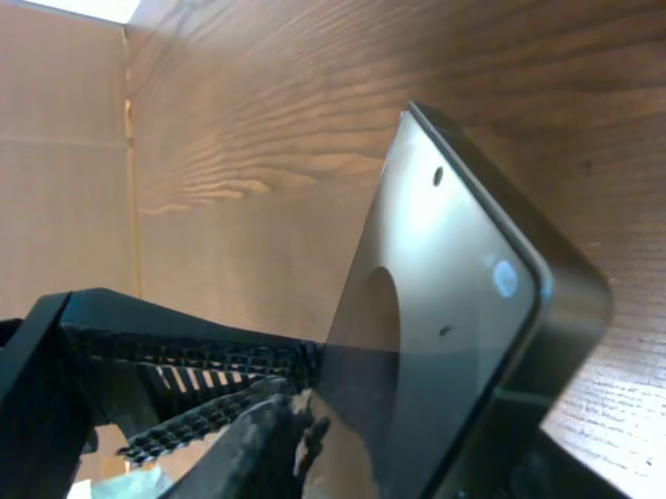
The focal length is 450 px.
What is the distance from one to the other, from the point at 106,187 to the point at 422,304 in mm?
855

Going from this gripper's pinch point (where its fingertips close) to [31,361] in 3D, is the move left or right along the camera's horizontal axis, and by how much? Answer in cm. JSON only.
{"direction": "left", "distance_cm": 8.5}

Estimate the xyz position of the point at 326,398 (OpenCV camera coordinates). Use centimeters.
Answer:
(-0.2, 4.2, 12.6)

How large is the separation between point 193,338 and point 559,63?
0.194m

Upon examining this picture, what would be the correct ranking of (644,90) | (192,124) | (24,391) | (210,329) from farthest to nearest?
(192,124) > (644,90) > (210,329) > (24,391)

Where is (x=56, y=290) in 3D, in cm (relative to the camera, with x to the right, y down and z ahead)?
(-46.4, 6.9, 78.2)

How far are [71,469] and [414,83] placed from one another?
0.250 meters

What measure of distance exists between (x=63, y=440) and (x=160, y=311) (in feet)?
0.150

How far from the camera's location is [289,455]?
0.258 feet

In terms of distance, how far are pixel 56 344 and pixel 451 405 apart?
0.123 metres

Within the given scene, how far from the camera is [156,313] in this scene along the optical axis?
0.475 feet

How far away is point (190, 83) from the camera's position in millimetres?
575

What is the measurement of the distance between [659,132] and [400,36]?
165 mm

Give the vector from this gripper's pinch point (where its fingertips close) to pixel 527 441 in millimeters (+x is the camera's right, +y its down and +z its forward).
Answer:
(19, -10, -39)

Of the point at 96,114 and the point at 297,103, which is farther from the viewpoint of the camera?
the point at 96,114

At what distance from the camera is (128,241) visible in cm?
84.1

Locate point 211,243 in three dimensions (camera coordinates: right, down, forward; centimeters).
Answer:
(-14.4, -0.8, 54.8)

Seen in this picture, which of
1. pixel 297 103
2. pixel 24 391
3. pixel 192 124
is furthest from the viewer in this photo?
pixel 192 124

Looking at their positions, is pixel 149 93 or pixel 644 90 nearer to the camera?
pixel 644 90

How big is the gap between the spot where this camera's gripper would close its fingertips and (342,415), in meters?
0.015

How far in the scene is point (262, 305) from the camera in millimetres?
450

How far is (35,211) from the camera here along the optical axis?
0.756m

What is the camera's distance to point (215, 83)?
1.676ft

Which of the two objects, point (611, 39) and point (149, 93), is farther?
point (149, 93)

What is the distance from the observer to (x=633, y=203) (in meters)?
0.178

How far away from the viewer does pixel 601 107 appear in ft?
0.608

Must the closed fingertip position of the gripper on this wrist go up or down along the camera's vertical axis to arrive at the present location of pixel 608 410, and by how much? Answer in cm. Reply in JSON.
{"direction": "down", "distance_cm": 3.7}
